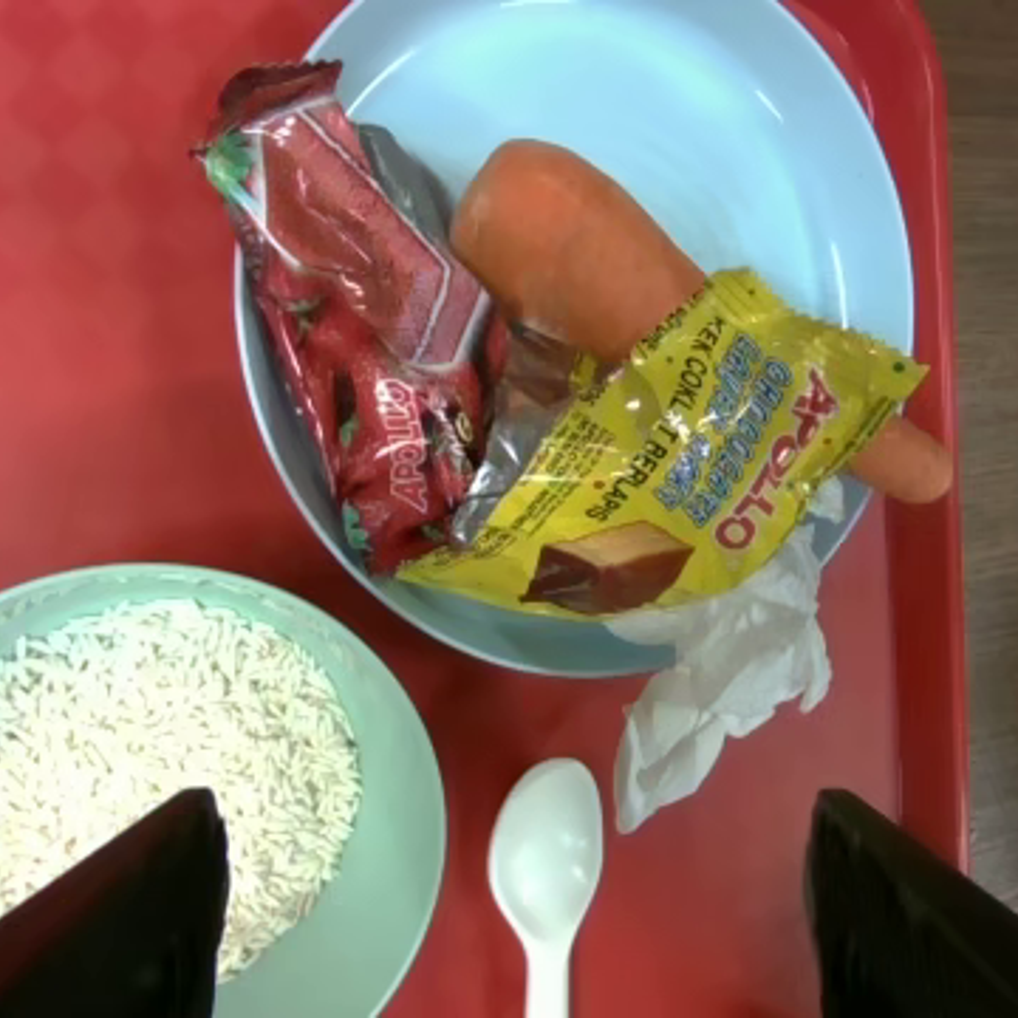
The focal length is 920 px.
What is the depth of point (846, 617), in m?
0.290
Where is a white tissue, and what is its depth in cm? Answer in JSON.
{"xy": [745, 637], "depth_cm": 21.0}
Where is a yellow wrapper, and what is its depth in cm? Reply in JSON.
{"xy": [651, 507], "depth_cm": 17.5}
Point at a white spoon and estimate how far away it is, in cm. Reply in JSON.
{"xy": [552, 818], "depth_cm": 24.4}
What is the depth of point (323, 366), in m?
0.210
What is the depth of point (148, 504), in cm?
21.6
